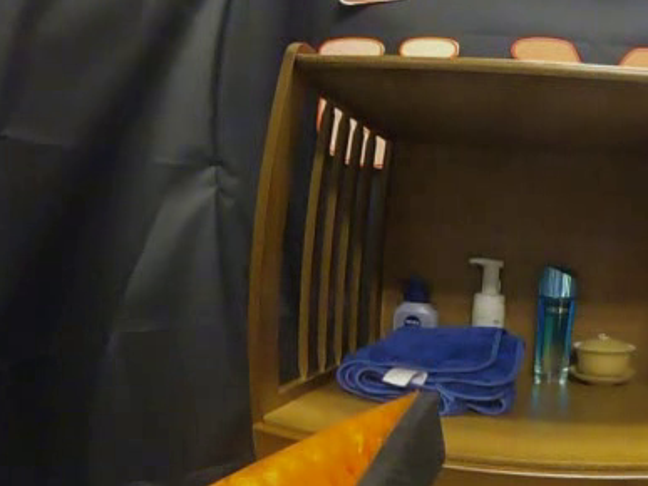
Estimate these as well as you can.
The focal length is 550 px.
farther target (the wooden cabinet at [545, 444], the blue towel at [436, 364]): blue towel
pixel [318, 330] distance from viewpoint (cm): 68.0
pixel [630, 77] camera depth (cm): 41.7
pixel [195, 52] distance to camera (cm): 129.5
Euclidean distance the blue towel at [436, 364] to pixel [630, 77] (cm): 41.4
pixel [412, 279] z distance from camera (cm): 82.1
farthest of pixel [441, 369] and pixel [387, 139]: pixel [387, 139]
depth reading for pixel [473, 381] (cm): 57.8
